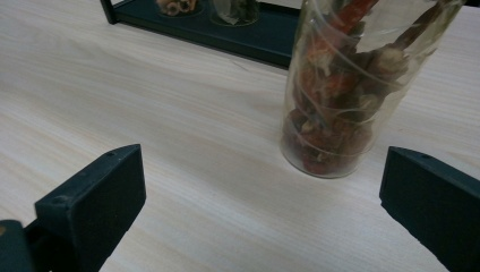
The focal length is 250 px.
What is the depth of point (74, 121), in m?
0.22
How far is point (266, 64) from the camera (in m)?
0.28
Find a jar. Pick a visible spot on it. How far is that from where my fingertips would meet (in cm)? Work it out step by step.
Where the fingertips would meet: pixel (259, 150), depth ≈ 11.2 cm
Jar: pixel (351, 90), depth ≈ 12.3 cm
Ahead = object depth − fingertip depth = 12.3 − 11.2 = 1.1 cm
Right of the fingertips ≈ 4.7 cm
Down from the fingertips ≈ -2.9 cm
Total distance = √(ahead² + right² + down²) = √(1.1² + 4.7² + (-2.9)²) = 5.6 cm
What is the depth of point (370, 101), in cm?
12.8
